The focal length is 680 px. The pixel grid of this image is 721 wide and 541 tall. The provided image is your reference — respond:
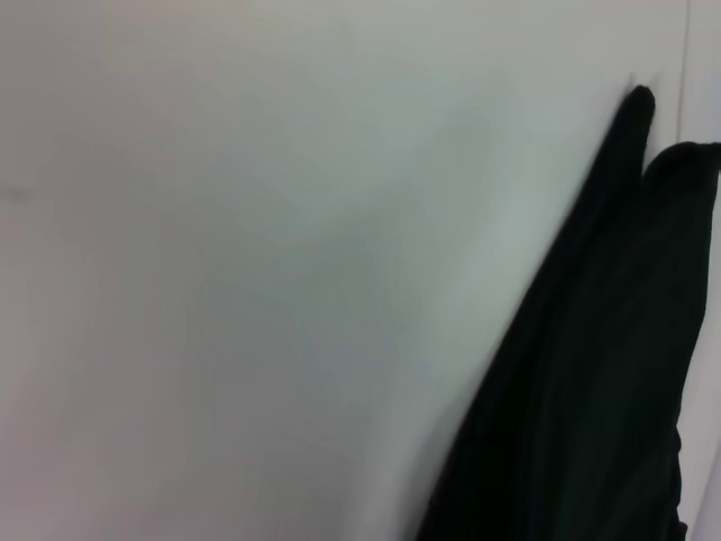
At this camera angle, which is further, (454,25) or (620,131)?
(620,131)

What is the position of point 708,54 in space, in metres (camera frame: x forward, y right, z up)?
(0.365, 0.188, 0.116)

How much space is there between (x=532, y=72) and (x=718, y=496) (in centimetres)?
105.4

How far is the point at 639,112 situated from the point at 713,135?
21.4 centimetres

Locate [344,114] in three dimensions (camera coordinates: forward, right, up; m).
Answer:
(0.111, -0.001, 0.026)

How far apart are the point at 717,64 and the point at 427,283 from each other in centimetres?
32.7

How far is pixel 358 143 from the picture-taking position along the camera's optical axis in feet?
0.38

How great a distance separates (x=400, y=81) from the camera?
0.12 metres

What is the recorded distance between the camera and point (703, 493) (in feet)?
3.22

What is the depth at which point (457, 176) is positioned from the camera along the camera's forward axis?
0.497 ft

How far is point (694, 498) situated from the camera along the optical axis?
2.829 feet

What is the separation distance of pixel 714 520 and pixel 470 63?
1067mm

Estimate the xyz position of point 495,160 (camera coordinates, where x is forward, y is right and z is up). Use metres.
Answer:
(0.166, 0.034, 0.028)

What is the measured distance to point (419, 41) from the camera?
0.13 meters

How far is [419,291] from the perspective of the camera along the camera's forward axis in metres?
0.15

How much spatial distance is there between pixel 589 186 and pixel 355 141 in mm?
144

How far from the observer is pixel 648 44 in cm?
26.4

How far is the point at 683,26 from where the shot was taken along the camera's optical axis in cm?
31.1

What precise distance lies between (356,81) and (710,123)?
0.37 m
